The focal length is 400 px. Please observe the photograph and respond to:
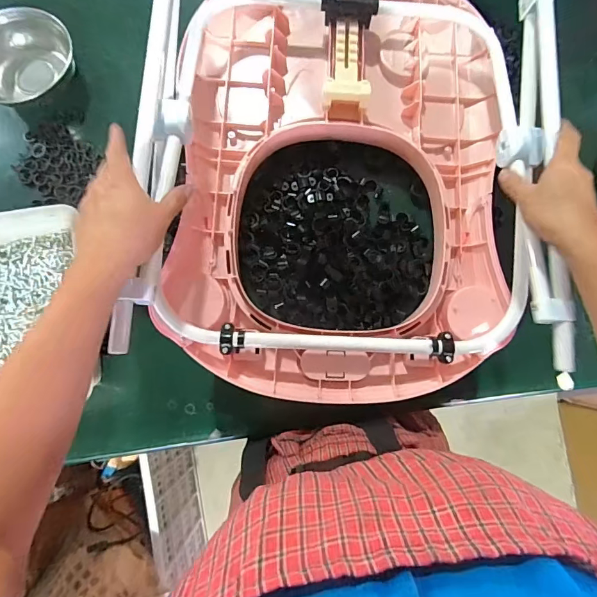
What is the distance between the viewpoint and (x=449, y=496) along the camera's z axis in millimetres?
227

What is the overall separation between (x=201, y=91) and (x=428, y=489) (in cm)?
54.6

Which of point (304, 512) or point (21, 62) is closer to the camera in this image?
point (304, 512)

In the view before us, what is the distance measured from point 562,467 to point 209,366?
1.42m

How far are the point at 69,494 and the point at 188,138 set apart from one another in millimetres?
1209

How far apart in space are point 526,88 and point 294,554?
0.52 metres

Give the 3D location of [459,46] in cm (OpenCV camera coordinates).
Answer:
(24.2, -37.9, 55.9)

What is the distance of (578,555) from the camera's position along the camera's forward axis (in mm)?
185

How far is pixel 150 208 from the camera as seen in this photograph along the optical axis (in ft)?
1.28

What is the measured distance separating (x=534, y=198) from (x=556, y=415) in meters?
1.27

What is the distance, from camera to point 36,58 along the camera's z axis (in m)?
0.59

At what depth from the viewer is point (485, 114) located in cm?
53.0

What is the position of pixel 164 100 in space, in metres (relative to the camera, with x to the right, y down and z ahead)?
(-0.148, -0.222, 0.446)

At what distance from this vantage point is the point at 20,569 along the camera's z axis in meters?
0.29

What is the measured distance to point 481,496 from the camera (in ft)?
0.73

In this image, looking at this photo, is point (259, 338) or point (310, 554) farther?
point (259, 338)

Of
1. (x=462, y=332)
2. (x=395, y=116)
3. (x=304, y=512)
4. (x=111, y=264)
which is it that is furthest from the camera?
(x=395, y=116)

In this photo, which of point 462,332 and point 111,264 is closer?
point 111,264

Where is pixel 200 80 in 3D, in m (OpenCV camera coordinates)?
(-0.135, -0.303, 0.544)

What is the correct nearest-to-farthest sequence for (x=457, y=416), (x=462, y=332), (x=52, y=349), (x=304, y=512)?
(x=304, y=512) < (x=52, y=349) < (x=462, y=332) < (x=457, y=416)

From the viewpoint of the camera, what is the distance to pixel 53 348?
1.061ft

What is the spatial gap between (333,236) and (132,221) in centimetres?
25.2

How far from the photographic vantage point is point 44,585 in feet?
3.34
